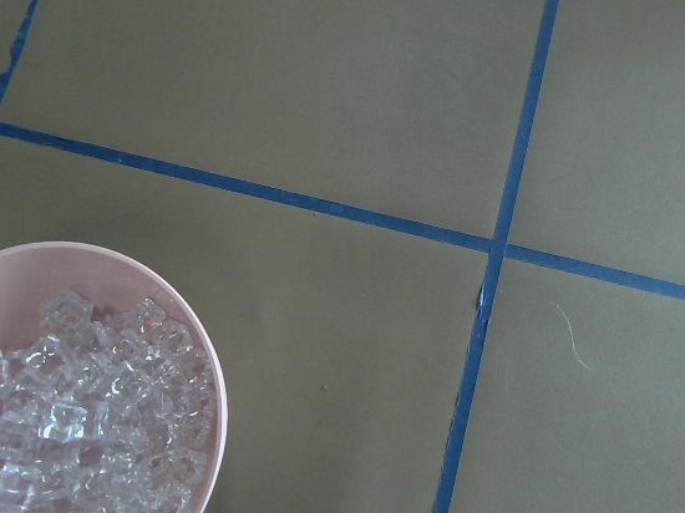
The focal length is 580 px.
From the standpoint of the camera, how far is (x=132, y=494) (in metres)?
0.354

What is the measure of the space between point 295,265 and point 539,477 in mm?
221

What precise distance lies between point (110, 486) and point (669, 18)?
0.523 metres

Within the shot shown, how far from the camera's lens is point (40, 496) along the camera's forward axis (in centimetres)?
35.4

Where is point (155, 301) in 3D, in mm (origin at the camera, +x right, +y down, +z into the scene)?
(-119, 29, 370)

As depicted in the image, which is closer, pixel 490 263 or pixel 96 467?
pixel 96 467

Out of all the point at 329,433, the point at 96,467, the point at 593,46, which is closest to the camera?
the point at 96,467

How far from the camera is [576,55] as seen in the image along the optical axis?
441 mm

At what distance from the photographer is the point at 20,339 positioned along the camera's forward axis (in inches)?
15.21

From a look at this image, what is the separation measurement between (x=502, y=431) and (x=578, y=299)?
0.352 ft

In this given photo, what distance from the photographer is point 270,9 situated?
0.462 metres

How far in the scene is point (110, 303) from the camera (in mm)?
378

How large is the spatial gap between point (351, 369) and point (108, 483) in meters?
0.168

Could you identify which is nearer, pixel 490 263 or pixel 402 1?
pixel 490 263

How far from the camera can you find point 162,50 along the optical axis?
460mm

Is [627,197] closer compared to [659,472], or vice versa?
[659,472]

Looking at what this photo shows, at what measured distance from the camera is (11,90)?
0.459 m

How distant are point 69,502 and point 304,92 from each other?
12.68 inches

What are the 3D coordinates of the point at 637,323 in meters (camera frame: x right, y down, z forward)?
(0.207, 0.047, 0.398)

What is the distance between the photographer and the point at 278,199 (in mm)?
429

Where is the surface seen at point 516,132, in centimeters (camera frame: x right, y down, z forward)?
(13.1, -9.3, 43.0)

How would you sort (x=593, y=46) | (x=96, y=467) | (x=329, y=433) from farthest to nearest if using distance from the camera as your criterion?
(x=593, y=46) > (x=329, y=433) > (x=96, y=467)

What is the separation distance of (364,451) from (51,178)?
0.308 meters
